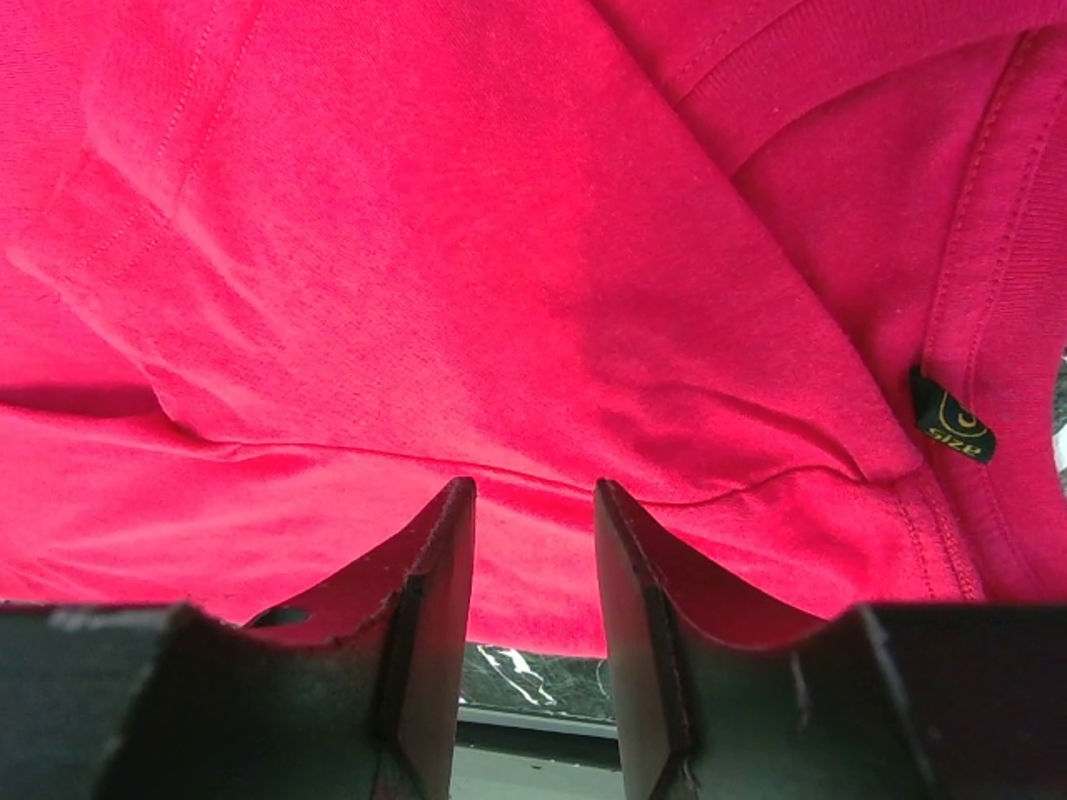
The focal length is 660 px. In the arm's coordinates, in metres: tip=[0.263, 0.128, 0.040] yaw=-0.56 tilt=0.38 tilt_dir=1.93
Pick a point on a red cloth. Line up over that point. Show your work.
Red cloth: pixel (345, 257)
Spot straight below the gripper: (561, 430)
Offset right in the image: about -0.055 m
Offset up in the image: about 0.040 m
Image right, in the arm's axes = (cos(yaw), sin(yaw)) = (cos(-0.56), sin(-0.56)) = (0.847, -0.531)
Image up, in the arm's axes = (-sin(yaw), cos(yaw)) = (0.531, 0.847)
Move = offset right * image right + offset up * image up = -0.055 * (0.847, -0.531) + 0.040 * (0.531, 0.847) = (-0.025, 0.063) m
Target = tip + move = (0.263, 0.128) + (-0.025, 0.063) = (0.238, 0.191) m
Distance to move = sqrt((-0.025)^2 + 0.063^2) = 0.068 m
Lined up to begin with (within 0.02 m)? 0.068 >= 0.02, so no
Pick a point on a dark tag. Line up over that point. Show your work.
Dark tag: pixel (942, 417)
Spot straight below the gripper: (561, 430)
Offset right in the image: about 0.082 m
Offset up in the image: about 0.021 m
Image right, in the arm's axes = (cos(yaw), sin(yaw)) = (cos(-0.56), sin(-0.56)) = (0.847, -0.531)
Image up, in the arm's axes = (-sin(yaw), cos(yaw)) = (0.531, 0.847)
Move = offset right * image right + offset up * image up = 0.082 * (0.847, -0.531) + 0.021 * (0.531, 0.847) = (0.081, -0.026) m
Target = tip + move = (0.263, 0.128) + (0.081, -0.026) = (0.344, 0.102) m
Distance to move = sqrt(0.081^2 + (-0.026)^2) = 0.085 m
Lined up to begin with (within 0.02 m)? 0.085 >= 0.02, so no
